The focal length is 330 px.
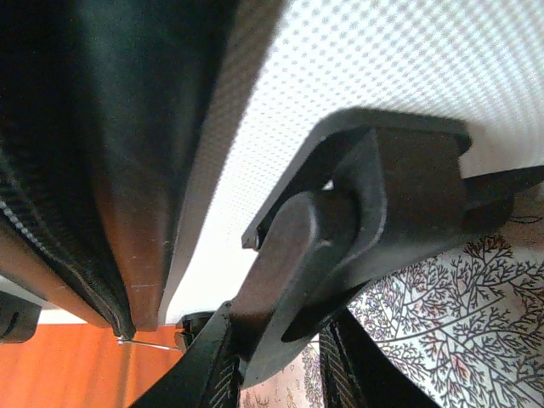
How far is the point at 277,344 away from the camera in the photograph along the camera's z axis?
0.07 meters

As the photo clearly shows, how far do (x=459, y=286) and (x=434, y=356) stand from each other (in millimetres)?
26

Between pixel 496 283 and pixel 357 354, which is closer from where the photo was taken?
pixel 357 354

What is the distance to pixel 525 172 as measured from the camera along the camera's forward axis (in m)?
0.07

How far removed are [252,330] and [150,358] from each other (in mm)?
604

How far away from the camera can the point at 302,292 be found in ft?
0.18

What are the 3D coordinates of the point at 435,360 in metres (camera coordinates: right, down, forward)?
(0.053, 0.050, 0.107)

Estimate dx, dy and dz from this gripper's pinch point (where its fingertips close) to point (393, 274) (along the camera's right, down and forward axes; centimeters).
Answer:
(4.6, -0.5, 3.5)

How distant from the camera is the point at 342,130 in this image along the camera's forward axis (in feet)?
0.15

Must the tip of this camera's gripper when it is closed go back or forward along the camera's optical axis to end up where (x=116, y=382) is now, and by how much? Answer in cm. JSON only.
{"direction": "forward", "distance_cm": 46.2}

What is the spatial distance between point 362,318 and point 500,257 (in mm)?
73

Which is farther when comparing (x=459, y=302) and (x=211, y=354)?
(x=459, y=302)

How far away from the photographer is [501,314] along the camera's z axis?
88 millimetres

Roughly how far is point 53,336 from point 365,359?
0.66m

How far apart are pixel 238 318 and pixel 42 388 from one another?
636 mm

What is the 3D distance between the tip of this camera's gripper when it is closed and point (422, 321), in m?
0.05

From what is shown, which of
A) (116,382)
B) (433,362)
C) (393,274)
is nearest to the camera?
(433,362)

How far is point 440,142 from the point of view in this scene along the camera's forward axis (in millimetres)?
49

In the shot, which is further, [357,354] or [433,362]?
[433,362]

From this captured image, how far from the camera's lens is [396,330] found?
0.13 meters

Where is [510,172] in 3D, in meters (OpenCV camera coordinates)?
(0.051, -0.007, 0.070)

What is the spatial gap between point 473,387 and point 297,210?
0.09m

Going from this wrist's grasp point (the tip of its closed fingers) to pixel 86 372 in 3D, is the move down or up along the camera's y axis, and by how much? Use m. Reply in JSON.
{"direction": "down", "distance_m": 0.246}

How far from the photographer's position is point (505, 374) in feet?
0.28

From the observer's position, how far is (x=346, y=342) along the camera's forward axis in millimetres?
67

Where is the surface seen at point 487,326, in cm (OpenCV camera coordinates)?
(6.0, 3.3, 9.1)

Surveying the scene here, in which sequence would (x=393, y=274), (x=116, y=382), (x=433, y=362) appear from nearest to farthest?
(x=433, y=362), (x=393, y=274), (x=116, y=382)
